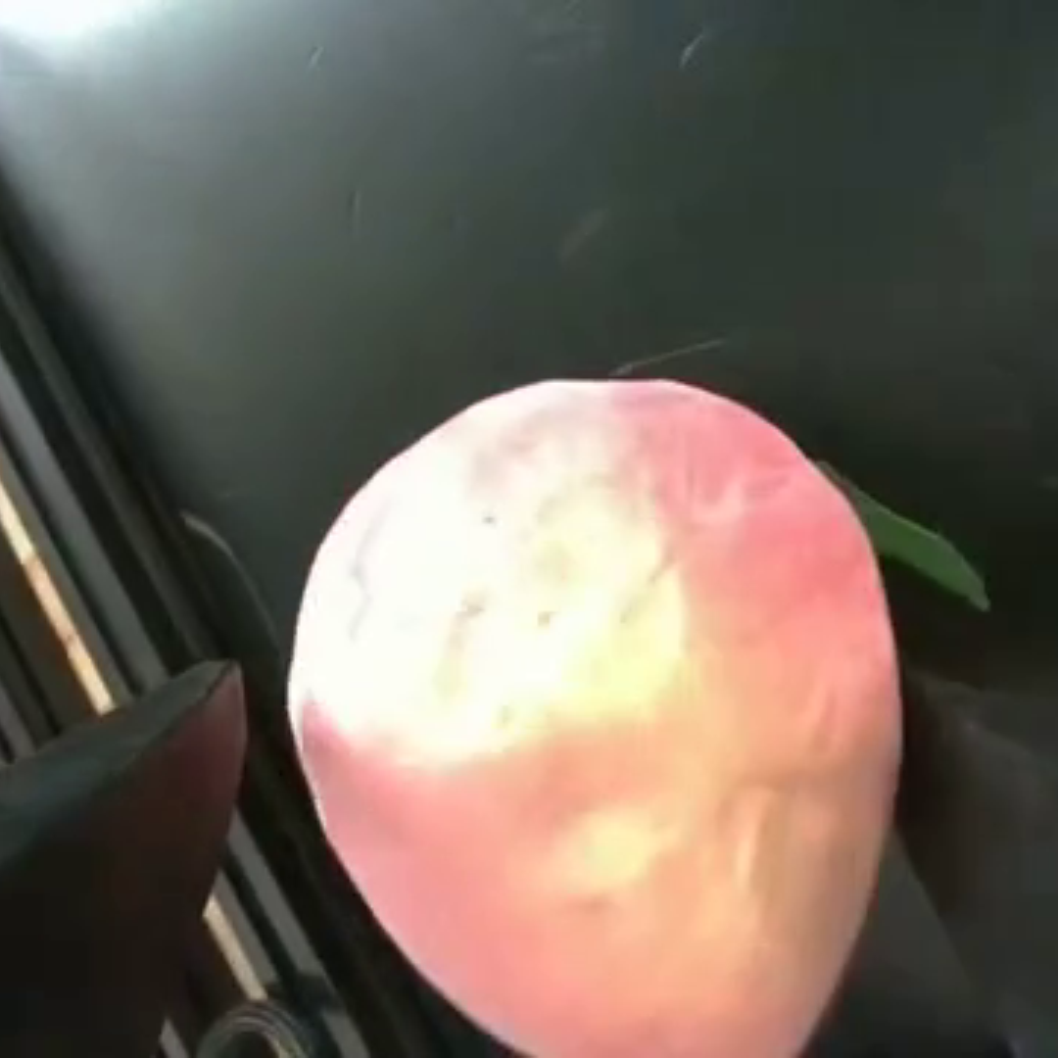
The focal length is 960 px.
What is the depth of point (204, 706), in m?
0.092
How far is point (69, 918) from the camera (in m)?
0.069
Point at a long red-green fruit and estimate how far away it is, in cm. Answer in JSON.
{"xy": [595, 665], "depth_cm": 8.6}
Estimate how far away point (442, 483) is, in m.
0.095
